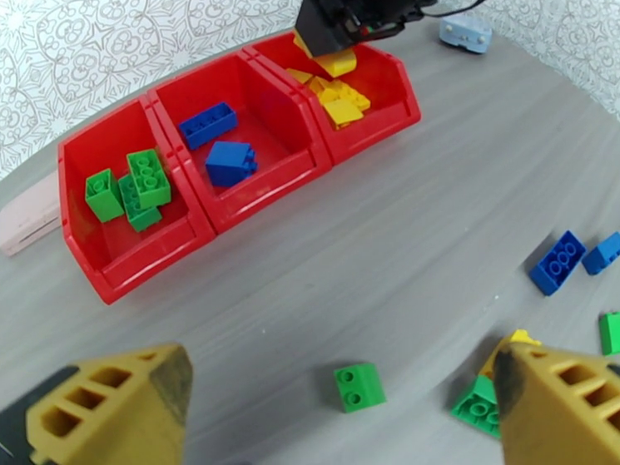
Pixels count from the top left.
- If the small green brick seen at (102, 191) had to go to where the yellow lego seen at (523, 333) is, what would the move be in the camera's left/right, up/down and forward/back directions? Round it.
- 37 cm right, 11 cm down, 7 cm back.
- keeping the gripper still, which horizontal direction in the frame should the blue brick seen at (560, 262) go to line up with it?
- Left.
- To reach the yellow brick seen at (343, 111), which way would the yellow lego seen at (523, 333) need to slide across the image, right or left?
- Left.
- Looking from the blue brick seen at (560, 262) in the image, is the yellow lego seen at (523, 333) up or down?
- Down.
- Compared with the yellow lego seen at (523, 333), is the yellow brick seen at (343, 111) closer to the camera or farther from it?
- Farther.
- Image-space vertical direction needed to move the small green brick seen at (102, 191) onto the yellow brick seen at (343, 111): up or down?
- Up.
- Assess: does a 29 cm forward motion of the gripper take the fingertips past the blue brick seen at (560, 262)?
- Yes.
